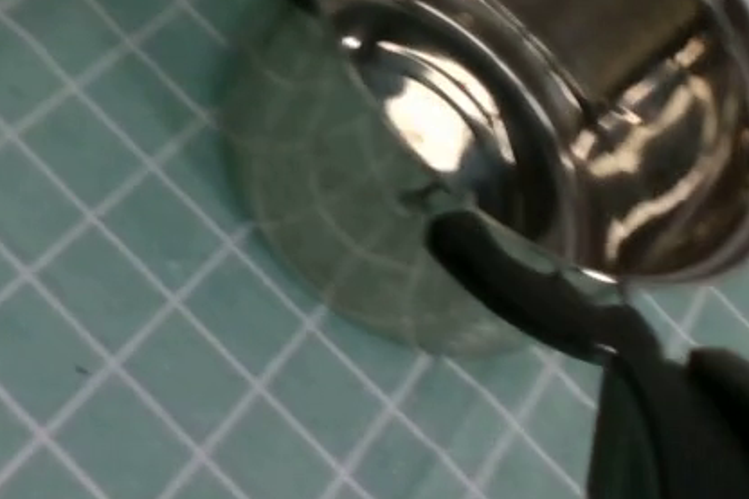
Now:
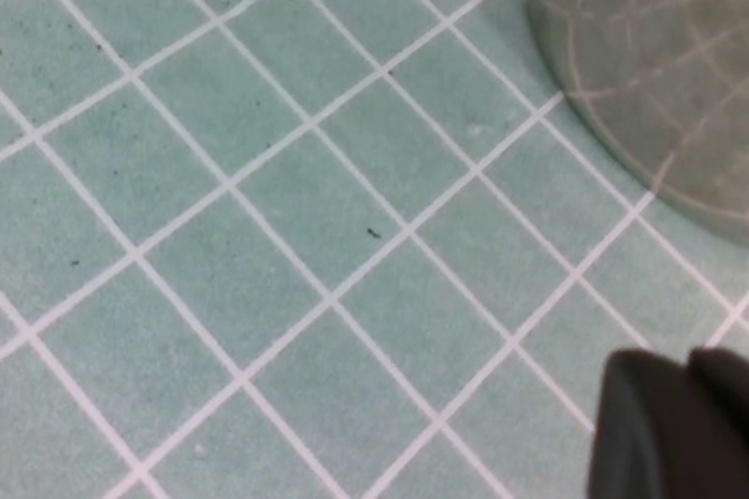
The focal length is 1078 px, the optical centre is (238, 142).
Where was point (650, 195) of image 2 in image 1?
[323, 307]
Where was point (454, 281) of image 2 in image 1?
[152, 403]
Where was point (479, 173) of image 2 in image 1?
[178, 304]
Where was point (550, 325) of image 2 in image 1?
[232, 429]
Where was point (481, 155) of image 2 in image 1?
[179, 287]
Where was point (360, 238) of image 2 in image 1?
[71, 376]
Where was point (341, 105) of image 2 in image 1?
[55, 254]
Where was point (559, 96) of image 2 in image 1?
[248, 225]
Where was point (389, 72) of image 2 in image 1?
[99, 218]
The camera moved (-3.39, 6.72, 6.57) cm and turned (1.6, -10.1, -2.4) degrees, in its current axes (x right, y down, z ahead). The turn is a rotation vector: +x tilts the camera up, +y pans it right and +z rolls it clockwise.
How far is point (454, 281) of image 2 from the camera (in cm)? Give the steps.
In image 1: (152, 403)
Lens distortion: small
Corrected for the turn = (152, 403) rotated by (-1.6, 10.1, 2.4) degrees = (331, 435)
Parallax in y = 435 − 281 = 154 px
Pixels from centre = 435 − 142 = 293 px
Depth = (focal length × move down − pixels from centre × move ahead) ÷ parallax = (1078 × 6.72 − 293 × 6.57) ÷ 154 = (7244.16 − 1925.01) ÷ 154 = 5319.15 ÷ 154 = 34.5 cm
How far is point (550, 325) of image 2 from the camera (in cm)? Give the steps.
In image 1: (232, 429)
Lens distortion: small
Corrected for the turn = (232, 429) rotated by (-1.6, 10.1, 2.4) degrees = (411, 469)
Parallax in y = 469 − 325 = 144 px
Pixels from centre = 469 − 142 = 327 px
Depth = (focal length × move down − pixels from centre × move ahead) ÷ parallax = (1078 × 6.72 − 327 × 6.57) ÷ 144 = (7244.16 − 2148.39) ÷ 144 = 5095.77 ÷ 144 = 35.4 cm
